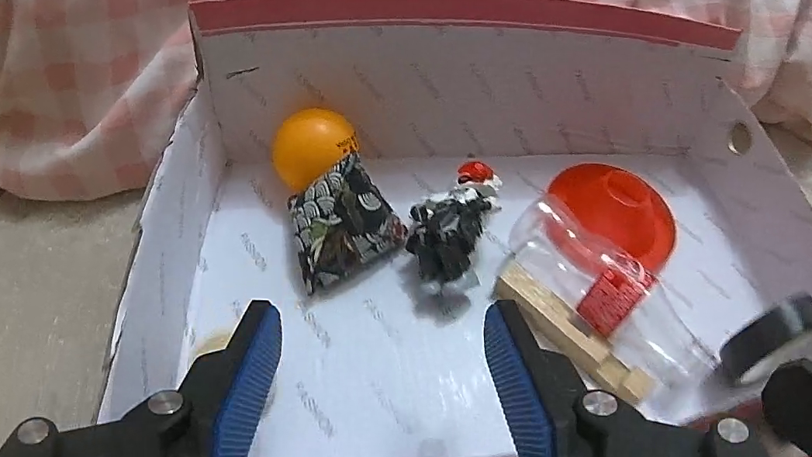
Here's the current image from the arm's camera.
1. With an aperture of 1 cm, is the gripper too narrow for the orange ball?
yes
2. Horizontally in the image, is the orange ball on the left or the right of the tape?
left
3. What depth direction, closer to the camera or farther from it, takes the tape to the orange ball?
farther
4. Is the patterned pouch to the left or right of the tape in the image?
left
